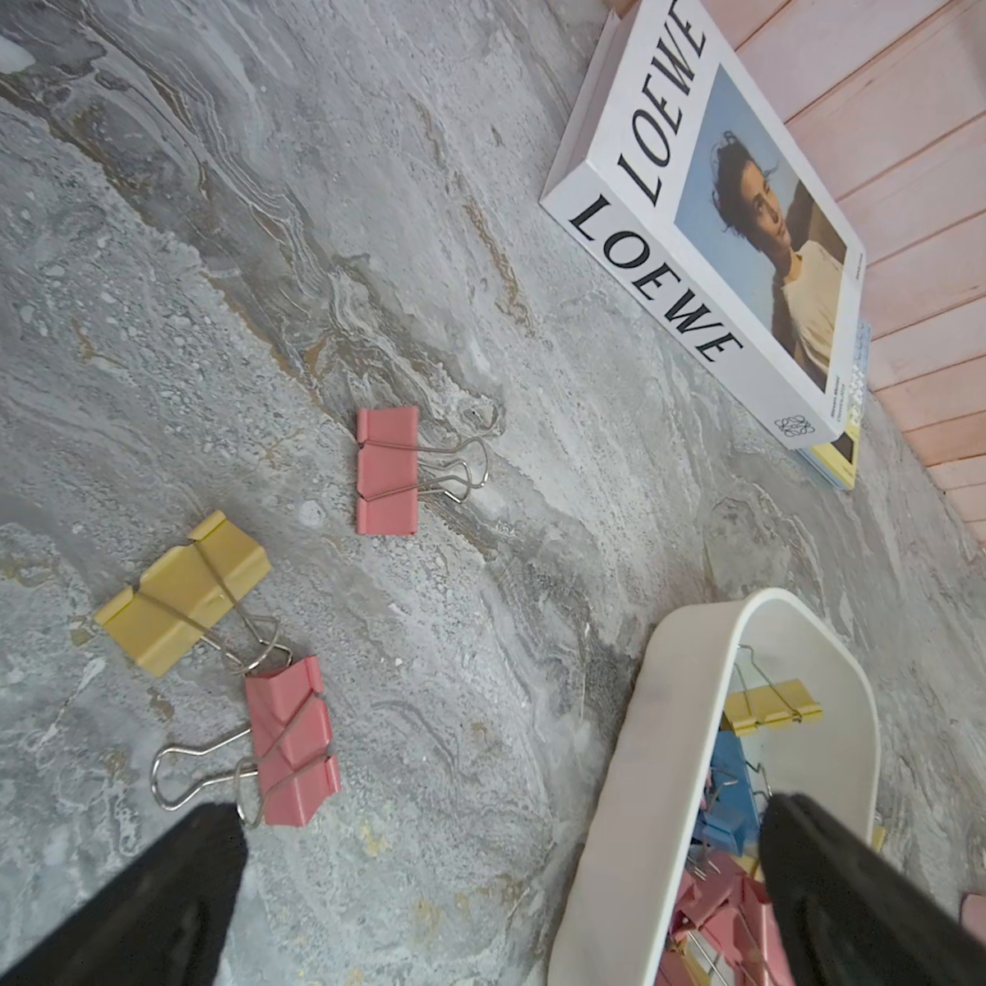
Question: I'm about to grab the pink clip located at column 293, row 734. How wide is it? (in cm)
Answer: approximately 2.8 cm

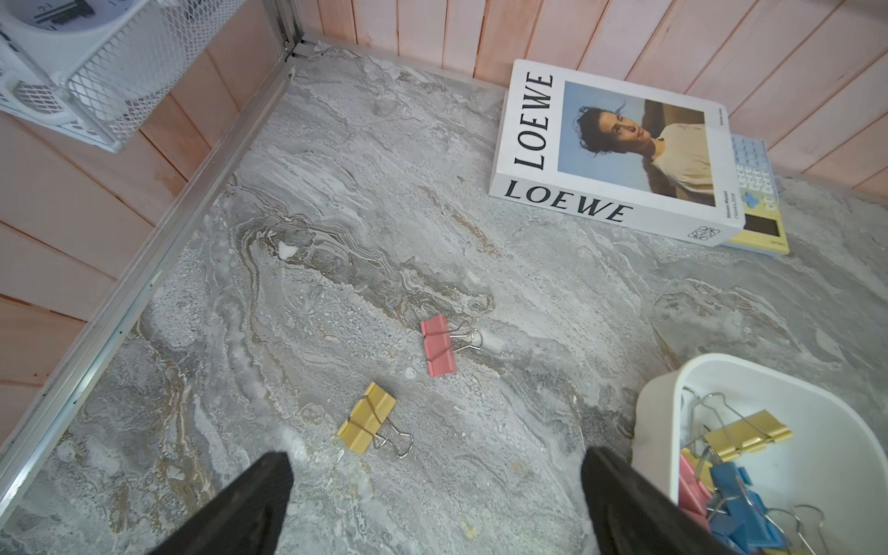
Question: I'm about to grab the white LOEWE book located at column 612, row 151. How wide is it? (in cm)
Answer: approximately 17.4 cm

